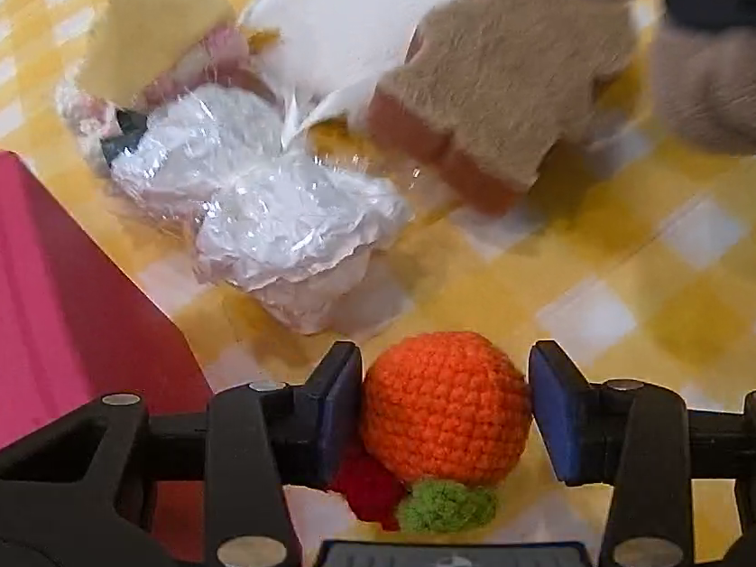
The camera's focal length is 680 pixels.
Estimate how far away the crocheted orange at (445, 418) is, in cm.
13.0
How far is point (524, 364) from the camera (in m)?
0.230
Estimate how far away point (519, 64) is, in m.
0.243
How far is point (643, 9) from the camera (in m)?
0.322
